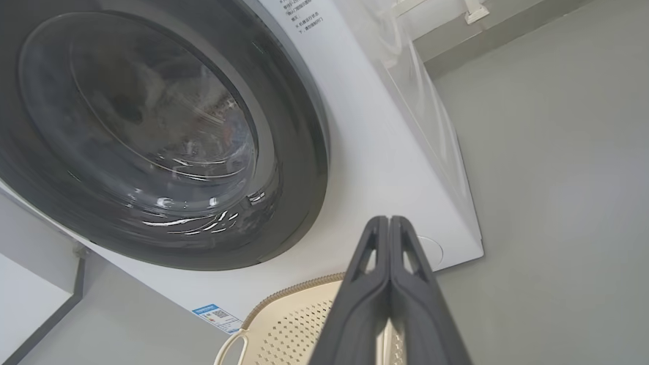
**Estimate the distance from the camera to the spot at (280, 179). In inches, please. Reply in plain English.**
Looks like 18.4 inches.

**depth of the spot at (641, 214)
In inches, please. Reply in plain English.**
I'd say 18.0 inches.

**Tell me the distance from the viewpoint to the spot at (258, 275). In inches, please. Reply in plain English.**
Roughly 25.7 inches from the viewpoint.

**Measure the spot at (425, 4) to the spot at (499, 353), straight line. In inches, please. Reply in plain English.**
It's about 44.8 inches.

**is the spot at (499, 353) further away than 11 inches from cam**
Yes.

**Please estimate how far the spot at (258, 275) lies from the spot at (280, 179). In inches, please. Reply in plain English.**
Somewhere around 10.2 inches.

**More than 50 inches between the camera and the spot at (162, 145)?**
No.

